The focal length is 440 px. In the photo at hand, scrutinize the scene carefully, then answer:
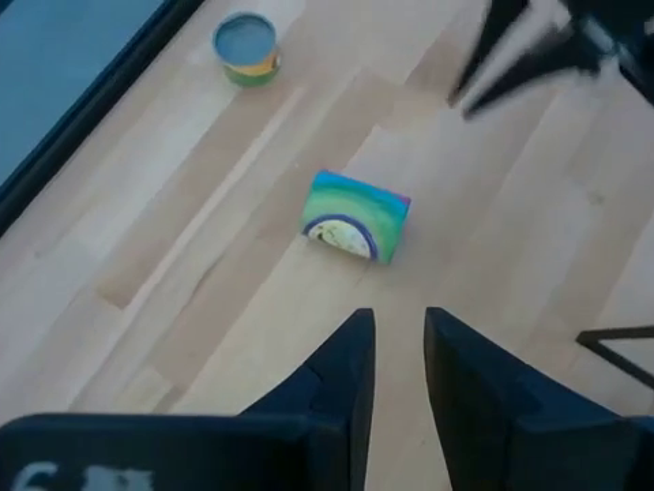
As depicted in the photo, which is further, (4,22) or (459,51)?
(4,22)

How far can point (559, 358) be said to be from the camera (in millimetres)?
390

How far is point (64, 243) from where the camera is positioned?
0.443 meters

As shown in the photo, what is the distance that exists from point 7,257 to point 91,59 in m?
1.281

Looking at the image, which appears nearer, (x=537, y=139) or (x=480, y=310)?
(x=480, y=310)

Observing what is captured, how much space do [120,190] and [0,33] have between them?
1.510 meters

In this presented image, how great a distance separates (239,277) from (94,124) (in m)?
0.225

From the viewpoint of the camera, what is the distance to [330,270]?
423 millimetres

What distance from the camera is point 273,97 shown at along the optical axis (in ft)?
1.543

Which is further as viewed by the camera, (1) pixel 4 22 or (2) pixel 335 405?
(1) pixel 4 22

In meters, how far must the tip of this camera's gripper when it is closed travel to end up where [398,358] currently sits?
0.307

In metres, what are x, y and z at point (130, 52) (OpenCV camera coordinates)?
(-0.204, -0.201, 0.472)

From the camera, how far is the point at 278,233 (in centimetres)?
43.4

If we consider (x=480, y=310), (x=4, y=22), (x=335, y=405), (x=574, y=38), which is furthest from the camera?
(x=4, y=22)

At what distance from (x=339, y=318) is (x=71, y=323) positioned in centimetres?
25.1

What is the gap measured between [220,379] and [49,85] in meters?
1.460

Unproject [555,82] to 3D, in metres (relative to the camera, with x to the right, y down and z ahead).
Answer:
(0.244, -0.174, 0.457)

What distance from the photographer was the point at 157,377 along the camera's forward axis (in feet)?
1.337

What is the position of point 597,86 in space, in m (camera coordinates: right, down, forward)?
(0.289, -0.170, 0.453)

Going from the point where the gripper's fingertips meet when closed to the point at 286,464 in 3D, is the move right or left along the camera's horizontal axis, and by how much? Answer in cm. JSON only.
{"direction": "left", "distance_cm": 2.0}

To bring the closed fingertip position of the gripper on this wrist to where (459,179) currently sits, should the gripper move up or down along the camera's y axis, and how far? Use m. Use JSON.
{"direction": "up", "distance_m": 0.087}

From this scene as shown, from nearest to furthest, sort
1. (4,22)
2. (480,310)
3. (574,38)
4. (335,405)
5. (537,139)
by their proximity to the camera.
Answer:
1. (335,405)
2. (574,38)
3. (480,310)
4. (537,139)
5. (4,22)

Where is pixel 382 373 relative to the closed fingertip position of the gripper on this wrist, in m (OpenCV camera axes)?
(0.034, 0.095, 0.289)

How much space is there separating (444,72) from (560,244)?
0.709ft

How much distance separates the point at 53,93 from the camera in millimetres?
1451

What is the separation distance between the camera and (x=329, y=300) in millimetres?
416

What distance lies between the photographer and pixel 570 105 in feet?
1.473
